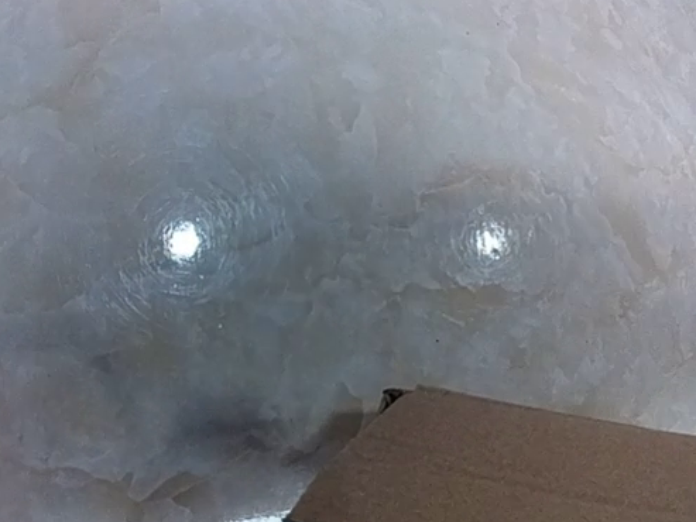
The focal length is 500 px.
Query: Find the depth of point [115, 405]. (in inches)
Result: Around 6 in.
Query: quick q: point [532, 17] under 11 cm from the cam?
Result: no
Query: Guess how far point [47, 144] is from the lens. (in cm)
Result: Roughly 16 cm.
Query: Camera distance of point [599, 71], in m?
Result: I'd estimate 0.24 m.
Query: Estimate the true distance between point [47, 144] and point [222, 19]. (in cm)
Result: About 9 cm, straight-line.
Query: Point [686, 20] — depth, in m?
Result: Its depth is about 0.29 m.
